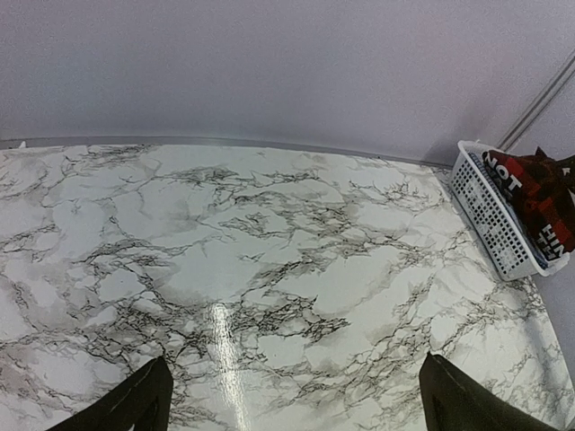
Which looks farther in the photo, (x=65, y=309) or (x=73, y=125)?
(x=73, y=125)

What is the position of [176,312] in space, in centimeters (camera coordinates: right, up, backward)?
(-13.3, -10.4, -31.9)

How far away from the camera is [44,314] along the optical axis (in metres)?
0.26

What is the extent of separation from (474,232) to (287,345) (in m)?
0.50

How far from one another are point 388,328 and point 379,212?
21.0cm

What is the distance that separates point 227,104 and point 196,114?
0.181 ft

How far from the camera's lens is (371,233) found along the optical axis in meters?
0.48

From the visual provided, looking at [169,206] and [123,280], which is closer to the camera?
[123,280]

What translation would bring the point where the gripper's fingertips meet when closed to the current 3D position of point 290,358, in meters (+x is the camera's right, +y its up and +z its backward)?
(-0.004, -0.107, -0.237)

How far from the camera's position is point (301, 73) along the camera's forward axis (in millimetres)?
442

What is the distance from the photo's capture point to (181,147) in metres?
0.46

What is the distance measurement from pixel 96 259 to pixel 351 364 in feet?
1.12

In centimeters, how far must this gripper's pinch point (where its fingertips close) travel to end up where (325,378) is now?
27.1

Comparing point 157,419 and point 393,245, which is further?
point 393,245

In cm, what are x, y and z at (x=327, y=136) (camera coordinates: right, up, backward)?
(6.7, 16.5, -57.5)

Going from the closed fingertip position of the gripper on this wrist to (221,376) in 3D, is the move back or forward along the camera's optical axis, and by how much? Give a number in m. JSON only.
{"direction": "forward", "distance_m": 0.201}

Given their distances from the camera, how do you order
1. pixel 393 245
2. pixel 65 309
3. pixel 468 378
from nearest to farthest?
pixel 468 378
pixel 65 309
pixel 393 245

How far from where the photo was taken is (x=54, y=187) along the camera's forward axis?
34.6cm

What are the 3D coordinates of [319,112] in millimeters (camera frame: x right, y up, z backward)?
(47, 195, -519)

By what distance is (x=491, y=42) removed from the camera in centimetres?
42.5

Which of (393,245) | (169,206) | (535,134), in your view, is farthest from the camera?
(535,134)

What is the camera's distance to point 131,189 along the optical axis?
390mm

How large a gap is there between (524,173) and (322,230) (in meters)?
0.42

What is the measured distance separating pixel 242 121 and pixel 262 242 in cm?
22.5

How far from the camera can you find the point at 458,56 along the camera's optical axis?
0.45m

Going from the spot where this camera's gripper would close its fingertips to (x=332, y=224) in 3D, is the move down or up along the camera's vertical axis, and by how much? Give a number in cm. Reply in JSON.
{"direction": "up", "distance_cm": 4.9}

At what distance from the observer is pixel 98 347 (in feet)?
0.87
